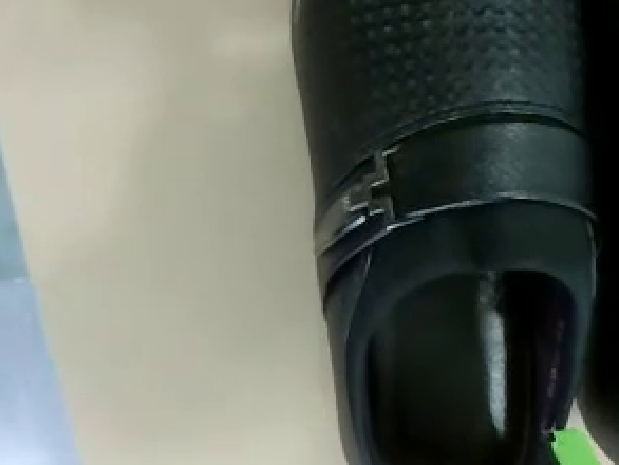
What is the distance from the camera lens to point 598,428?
0.815ft

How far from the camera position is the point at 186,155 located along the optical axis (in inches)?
10.91

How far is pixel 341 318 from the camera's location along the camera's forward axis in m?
0.219

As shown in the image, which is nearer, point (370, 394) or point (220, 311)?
point (370, 394)

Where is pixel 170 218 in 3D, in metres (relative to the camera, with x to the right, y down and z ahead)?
(-0.052, -0.005, 0.285)

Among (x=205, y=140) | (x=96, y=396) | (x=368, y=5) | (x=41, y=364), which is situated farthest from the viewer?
(x=41, y=364)

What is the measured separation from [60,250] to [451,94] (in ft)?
0.548

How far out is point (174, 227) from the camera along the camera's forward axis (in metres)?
0.286

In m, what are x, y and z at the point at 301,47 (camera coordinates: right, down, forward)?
(-0.002, -0.059, 0.242)

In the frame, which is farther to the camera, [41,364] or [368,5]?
[41,364]

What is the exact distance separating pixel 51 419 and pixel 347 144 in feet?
4.305

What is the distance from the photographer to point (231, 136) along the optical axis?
27.5 cm

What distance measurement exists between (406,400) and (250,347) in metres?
0.084

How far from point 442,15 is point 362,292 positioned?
8.0cm

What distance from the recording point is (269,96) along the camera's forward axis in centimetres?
27.1

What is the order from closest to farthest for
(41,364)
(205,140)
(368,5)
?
1. (368,5)
2. (205,140)
3. (41,364)

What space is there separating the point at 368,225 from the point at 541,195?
0.047 m

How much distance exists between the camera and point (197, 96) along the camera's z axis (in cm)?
27.0

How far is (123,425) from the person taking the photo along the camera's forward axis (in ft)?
1.026

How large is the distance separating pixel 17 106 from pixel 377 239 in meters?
0.152

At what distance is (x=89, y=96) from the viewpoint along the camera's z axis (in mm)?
270

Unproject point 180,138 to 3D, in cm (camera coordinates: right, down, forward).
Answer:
(-4.7, -3.4, 27.5)
